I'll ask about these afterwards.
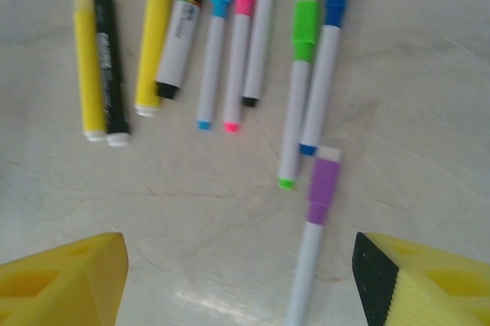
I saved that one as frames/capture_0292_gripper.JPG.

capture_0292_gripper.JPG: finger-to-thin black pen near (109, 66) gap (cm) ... 18.5
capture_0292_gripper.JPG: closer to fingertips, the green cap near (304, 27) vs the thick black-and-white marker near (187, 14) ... green cap
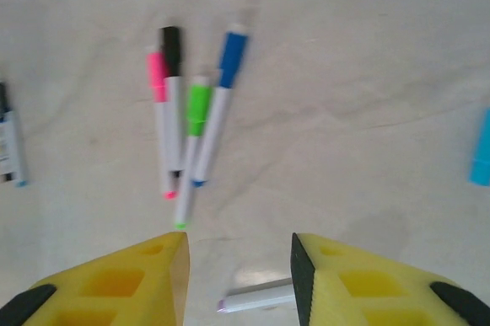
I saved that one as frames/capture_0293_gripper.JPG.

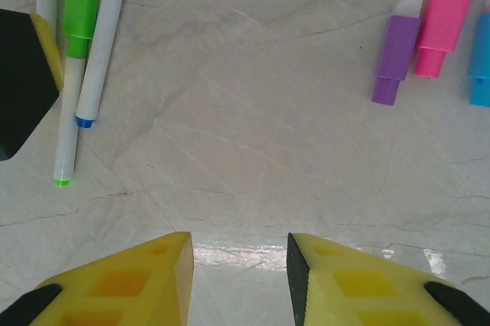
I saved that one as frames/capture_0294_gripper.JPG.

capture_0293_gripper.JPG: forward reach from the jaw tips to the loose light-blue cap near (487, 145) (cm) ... 6.1
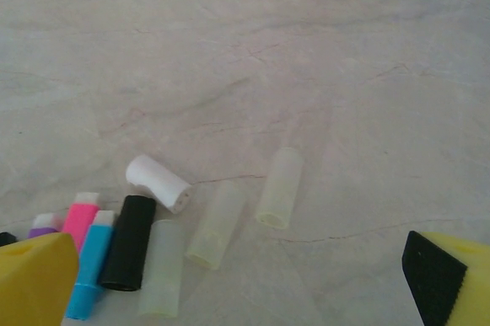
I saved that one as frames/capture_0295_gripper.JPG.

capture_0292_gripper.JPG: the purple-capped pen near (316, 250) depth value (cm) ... 18.0
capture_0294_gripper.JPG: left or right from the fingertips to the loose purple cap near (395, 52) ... right
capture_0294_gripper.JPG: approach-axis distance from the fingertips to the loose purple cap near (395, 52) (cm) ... 6.1
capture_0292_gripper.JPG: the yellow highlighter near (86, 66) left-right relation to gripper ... left
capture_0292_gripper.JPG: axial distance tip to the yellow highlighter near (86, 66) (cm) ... 16.8
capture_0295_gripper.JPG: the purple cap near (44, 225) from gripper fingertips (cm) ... 10.1
